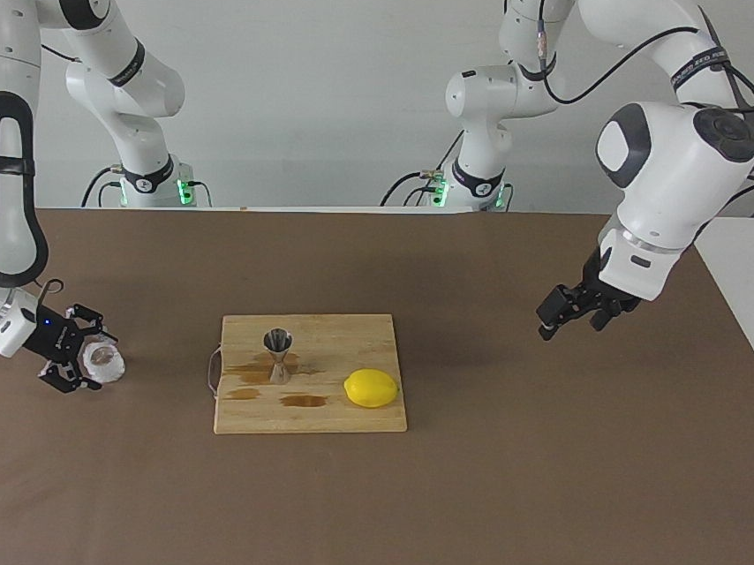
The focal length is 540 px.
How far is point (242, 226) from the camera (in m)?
1.22
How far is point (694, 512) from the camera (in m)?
0.86
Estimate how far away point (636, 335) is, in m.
1.06
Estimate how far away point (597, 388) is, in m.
0.99
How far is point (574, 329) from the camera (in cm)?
106.2
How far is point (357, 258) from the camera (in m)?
1.17
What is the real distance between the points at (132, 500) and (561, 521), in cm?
67.6
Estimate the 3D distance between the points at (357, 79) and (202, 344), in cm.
106.3
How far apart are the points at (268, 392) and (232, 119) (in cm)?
113.0
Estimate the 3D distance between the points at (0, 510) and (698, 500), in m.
1.11
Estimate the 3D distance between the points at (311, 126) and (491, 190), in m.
0.72
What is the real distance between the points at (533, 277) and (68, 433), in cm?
95.2
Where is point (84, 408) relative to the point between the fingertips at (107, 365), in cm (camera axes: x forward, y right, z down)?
-3.2, -2.9, 7.3
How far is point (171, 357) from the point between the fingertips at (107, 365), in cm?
11.5
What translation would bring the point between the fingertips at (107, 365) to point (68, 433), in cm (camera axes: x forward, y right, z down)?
-5.9, -4.5, 11.0
